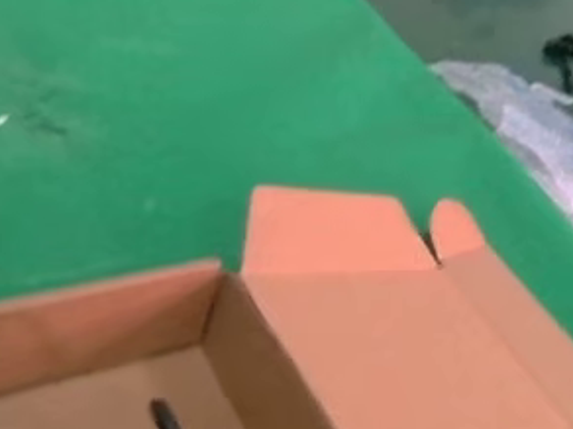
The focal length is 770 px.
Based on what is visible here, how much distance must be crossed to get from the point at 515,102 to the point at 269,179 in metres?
1.883

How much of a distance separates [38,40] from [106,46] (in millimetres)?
47

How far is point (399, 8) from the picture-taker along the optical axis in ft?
8.353

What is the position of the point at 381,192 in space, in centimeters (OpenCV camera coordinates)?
(6.6, -1.5, 52.8)

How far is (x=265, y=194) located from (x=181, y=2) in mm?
287

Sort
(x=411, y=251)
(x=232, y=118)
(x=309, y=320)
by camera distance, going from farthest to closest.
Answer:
(x=232, y=118)
(x=411, y=251)
(x=309, y=320)

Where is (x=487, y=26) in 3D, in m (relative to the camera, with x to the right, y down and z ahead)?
(0.707, -0.662, 2.668)

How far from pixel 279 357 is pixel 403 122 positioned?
31.0 cm

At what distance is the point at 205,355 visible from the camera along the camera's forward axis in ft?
1.268

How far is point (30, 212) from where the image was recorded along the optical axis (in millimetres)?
420

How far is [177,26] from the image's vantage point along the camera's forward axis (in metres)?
0.600

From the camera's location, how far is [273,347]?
13.57 inches

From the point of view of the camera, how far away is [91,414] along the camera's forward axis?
1.132 ft

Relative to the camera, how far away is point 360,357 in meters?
0.368

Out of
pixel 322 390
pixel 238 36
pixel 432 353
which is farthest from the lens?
pixel 238 36

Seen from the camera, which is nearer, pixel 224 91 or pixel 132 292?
pixel 132 292

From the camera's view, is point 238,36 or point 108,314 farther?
point 238,36

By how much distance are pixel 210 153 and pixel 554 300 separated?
246 mm

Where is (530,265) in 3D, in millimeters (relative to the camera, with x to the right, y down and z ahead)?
(167, 35, 521)

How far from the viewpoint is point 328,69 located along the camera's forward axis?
2.059ft

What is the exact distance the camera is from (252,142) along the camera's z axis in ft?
1.727

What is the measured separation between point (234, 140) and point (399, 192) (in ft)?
0.393
